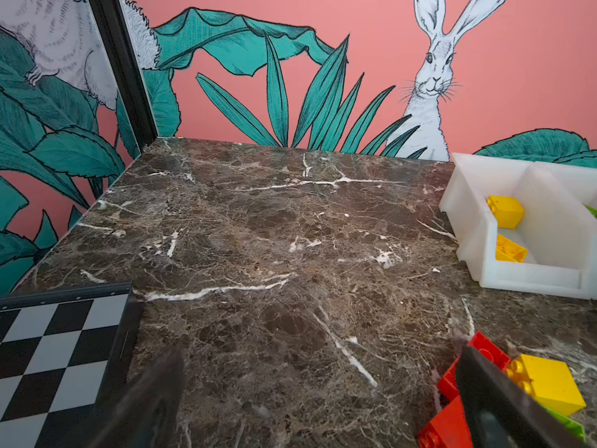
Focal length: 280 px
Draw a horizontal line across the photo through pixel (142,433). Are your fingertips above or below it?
above

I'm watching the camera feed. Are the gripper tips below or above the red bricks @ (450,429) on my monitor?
above

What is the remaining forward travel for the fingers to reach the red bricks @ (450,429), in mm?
48 mm

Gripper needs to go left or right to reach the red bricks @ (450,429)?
right

